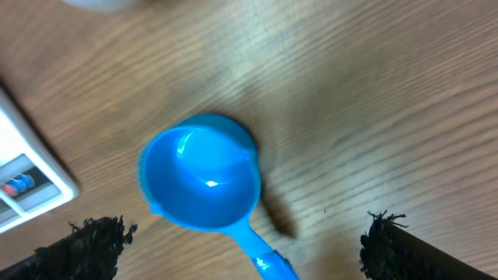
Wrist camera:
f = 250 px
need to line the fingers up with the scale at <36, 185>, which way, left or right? left
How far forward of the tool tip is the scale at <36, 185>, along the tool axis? 5.4 inches
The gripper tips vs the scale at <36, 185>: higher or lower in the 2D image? lower
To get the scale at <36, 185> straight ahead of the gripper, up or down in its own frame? down
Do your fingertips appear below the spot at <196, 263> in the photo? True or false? false
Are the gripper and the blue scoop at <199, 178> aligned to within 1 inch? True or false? false
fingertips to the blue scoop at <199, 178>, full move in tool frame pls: 1.7 inches to the left, 2.3 inches down, 4.8 inches forward
